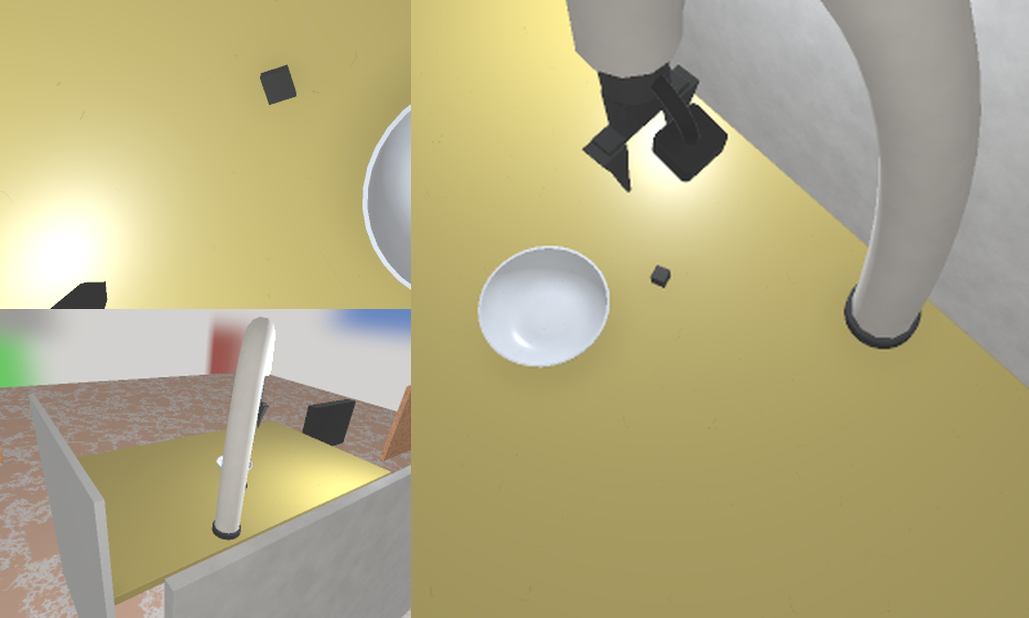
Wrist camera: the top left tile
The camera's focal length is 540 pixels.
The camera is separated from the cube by 33.3 cm.
